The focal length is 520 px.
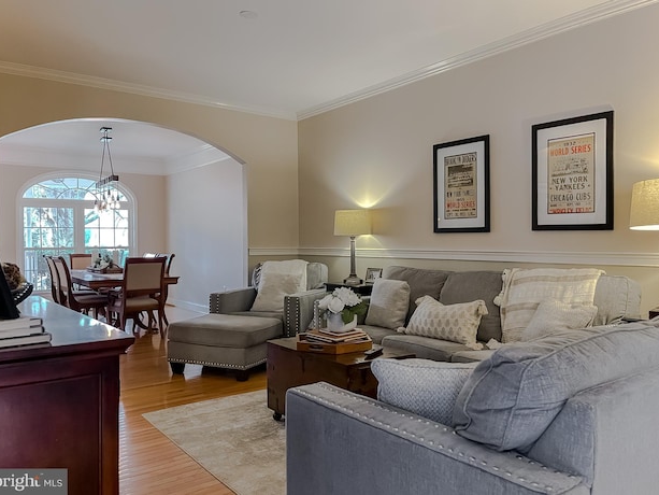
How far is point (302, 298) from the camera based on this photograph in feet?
14.9

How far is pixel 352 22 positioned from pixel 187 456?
9.61 ft

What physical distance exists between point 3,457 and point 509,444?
1.22 metres

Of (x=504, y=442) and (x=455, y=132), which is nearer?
(x=504, y=442)

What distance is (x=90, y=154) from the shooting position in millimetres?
8535

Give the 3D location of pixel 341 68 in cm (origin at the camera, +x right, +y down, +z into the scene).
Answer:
(10, -155, 451)

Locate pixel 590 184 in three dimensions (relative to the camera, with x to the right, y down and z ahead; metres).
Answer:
(1.74, -0.42, 3.46)

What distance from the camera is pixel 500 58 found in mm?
3990

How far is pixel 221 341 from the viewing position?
172 inches

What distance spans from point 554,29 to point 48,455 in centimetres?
380

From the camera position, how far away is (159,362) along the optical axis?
501 centimetres

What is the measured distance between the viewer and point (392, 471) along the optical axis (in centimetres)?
133

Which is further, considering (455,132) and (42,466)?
(455,132)

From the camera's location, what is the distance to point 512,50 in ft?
12.8

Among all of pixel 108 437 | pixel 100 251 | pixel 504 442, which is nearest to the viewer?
pixel 504 442

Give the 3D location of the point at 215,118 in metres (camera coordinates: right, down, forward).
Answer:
(-1.22, -1.38, 5.58)

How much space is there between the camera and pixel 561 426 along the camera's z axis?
44.6 inches

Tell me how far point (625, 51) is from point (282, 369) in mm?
2948

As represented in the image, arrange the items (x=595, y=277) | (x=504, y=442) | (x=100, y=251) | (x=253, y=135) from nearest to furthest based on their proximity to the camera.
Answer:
(x=504, y=442) < (x=595, y=277) < (x=253, y=135) < (x=100, y=251)

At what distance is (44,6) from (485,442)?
3600 mm

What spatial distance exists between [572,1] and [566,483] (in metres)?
3.16

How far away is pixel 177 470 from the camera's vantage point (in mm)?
2665
